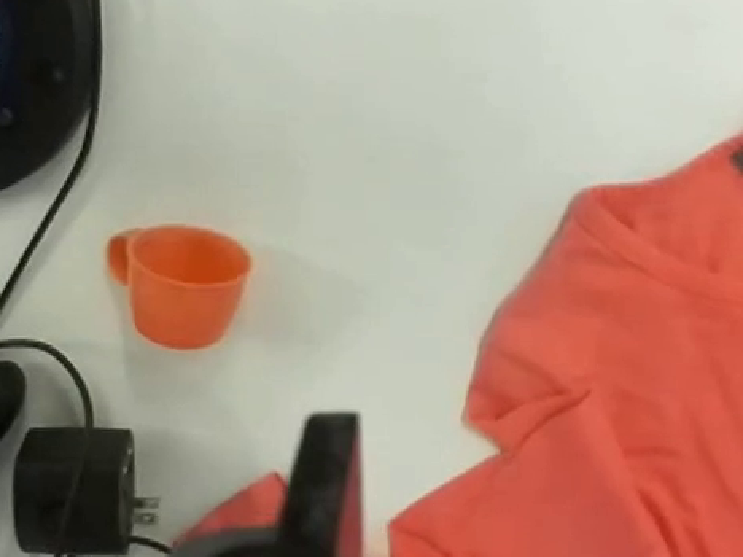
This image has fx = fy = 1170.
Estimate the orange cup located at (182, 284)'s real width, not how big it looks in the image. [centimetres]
around 5.2 centimetres
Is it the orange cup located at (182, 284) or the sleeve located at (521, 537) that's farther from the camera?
the sleeve
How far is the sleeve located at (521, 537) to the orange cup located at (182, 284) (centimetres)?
around 22.5 centimetres
